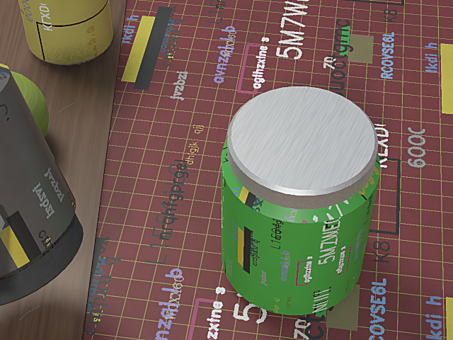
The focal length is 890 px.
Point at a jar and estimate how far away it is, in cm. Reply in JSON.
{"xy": [297, 198], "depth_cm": 45.3}
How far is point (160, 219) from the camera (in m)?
0.58
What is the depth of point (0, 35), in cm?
70.2
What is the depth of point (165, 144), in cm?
62.8
